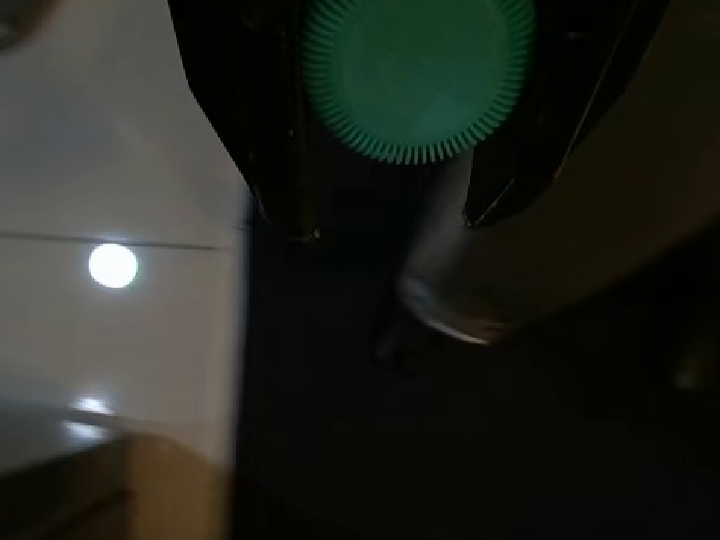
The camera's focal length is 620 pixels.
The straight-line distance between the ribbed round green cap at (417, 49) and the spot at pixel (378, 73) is 6 millimeters.
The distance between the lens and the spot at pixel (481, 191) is 98 millimeters.
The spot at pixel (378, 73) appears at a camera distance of 80 millimeters.
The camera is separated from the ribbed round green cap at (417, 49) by 78 millimeters.
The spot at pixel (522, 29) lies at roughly 76 millimeters from the camera.
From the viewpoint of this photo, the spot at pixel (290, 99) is 78 millimeters away.
